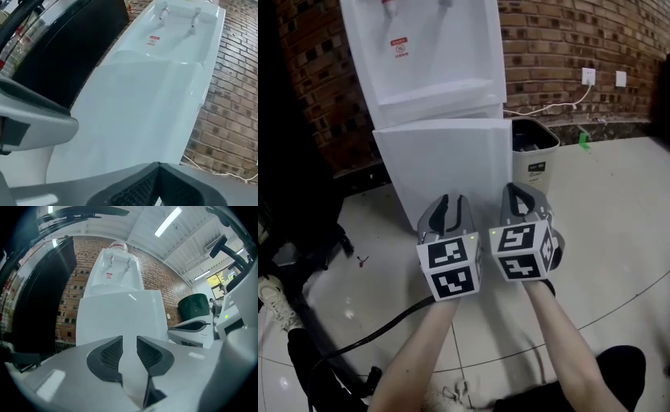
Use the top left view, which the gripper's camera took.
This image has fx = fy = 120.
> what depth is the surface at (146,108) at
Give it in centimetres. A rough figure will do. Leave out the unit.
23
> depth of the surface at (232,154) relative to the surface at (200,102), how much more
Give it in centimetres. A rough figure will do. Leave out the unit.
21
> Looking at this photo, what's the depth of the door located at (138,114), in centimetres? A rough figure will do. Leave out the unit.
23
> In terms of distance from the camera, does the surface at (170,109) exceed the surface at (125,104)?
No.
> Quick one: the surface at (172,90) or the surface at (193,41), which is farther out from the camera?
surface at (193,41)
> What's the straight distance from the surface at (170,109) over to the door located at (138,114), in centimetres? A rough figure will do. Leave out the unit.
6
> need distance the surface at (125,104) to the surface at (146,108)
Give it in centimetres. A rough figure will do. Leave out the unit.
5
